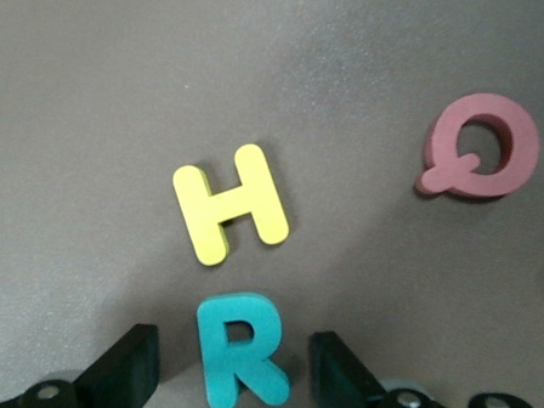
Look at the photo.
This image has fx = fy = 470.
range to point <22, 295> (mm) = 154
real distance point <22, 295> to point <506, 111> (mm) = 164
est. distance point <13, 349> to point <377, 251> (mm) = 122
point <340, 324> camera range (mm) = 150
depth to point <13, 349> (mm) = 154
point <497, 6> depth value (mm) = 149
